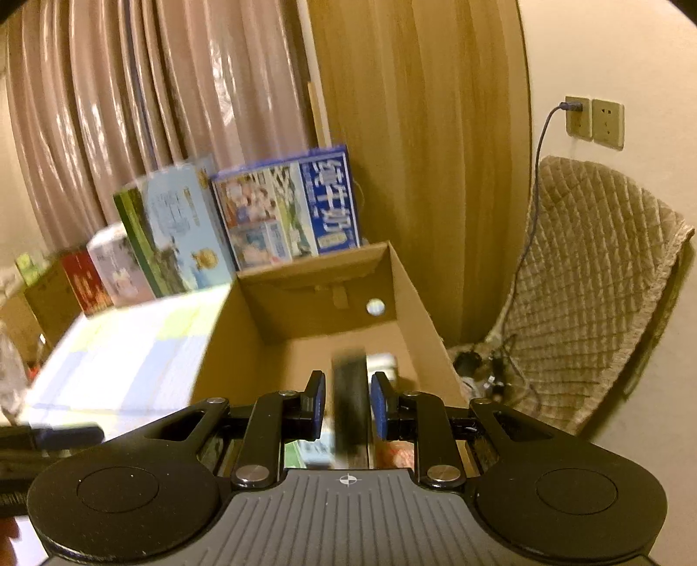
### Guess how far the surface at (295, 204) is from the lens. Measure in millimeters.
618 millimeters

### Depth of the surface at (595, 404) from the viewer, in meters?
0.467 meters

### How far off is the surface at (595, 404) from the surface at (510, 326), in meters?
0.337 meters

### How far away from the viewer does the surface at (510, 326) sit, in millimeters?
775 millimeters

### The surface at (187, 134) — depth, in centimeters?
125.6 centimeters

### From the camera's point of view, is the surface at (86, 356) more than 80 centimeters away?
no

